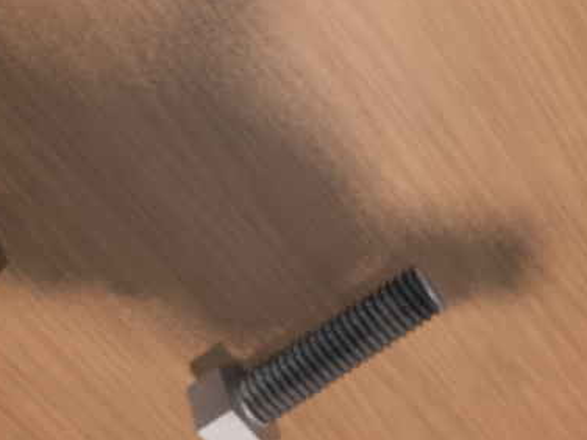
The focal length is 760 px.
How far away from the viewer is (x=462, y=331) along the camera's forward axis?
217mm

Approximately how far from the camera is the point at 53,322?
0.215m

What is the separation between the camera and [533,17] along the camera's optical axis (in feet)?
0.619

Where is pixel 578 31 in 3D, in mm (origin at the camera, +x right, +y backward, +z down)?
(72, -190, -47)

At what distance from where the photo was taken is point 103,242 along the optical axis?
20.7cm

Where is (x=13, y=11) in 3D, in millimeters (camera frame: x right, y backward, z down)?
(-67, -188, -50)

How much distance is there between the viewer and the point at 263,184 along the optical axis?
0.664 ft

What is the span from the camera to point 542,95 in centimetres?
19.5

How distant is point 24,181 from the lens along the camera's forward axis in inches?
7.95

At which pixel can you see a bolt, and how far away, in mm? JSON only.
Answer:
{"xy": [305, 369], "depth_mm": 199}

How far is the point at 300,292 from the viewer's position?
0.212 m
